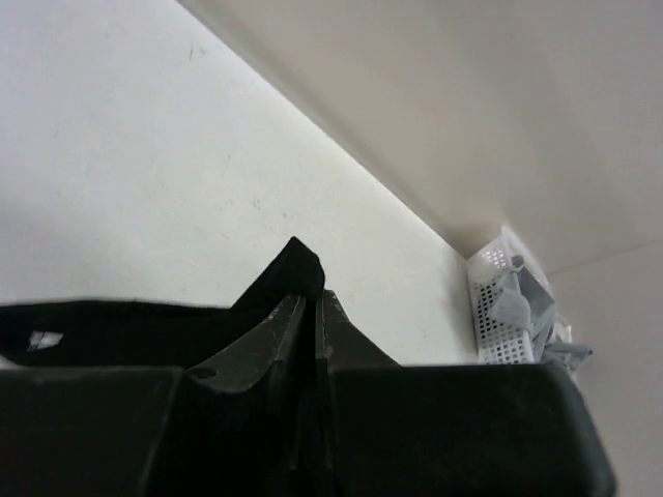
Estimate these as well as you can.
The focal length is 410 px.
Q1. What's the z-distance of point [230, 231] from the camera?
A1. 41.2 cm.

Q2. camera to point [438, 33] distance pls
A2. 51.9 cm.

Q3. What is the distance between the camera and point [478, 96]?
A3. 58.7 cm.

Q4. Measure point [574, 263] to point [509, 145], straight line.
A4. 39.8 cm.

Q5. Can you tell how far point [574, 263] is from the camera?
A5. 88.5 cm.

